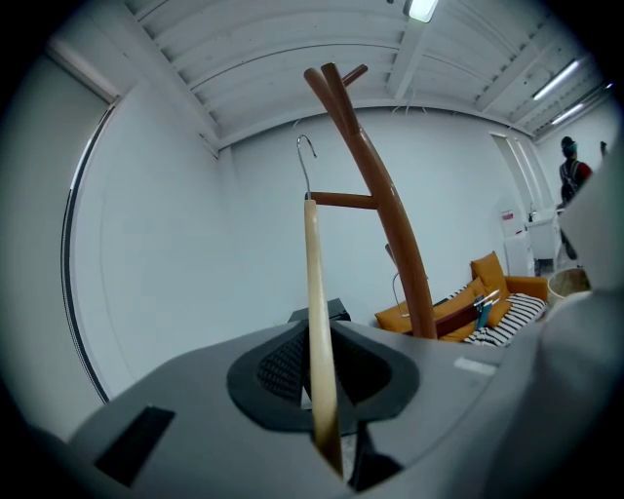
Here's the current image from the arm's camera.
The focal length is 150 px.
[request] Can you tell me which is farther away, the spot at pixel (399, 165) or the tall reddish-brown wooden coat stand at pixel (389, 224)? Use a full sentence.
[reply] Of the spot at pixel (399, 165) and the tall reddish-brown wooden coat stand at pixel (389, 224), the one with the larger depth is the spot at pixel (399, 165).
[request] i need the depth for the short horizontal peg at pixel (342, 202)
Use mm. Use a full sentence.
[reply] The z-distance from the camera to the short horizontal peg at pixel (342, 202) is 178 mm.
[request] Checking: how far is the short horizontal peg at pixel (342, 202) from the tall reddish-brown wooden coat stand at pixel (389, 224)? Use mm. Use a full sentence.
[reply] The Euclidean distance from the short horizontal peg at pixel (342, 202) to the tall reddish-brown wooden coat stand at pixel (389, 224) measures 63 mm.
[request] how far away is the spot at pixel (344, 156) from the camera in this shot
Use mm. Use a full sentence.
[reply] The camera sees the spot at pixel (344, 156) at a depth of 1207 mm.
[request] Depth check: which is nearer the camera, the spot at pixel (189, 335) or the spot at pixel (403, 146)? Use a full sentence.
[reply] Measured from the camera, the closer of the spot at pixel (189, 335) and the spot at pixel (403, 146) is the spot at pixel (189, 335).
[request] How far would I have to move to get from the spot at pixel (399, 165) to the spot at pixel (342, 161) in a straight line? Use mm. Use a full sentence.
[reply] The Euclidean distance from the spot at pixel (399, 165) to the spot at pixel (342, 161) measures 554 mm.
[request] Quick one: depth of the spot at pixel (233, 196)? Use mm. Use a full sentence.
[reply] The depth of the spot at pixel (233, 196) is 1209 mm.
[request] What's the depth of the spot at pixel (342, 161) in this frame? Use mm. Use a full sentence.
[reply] Relative to the camera, the spot at pixel (342, 161) sits at a depth of 1205 mm.
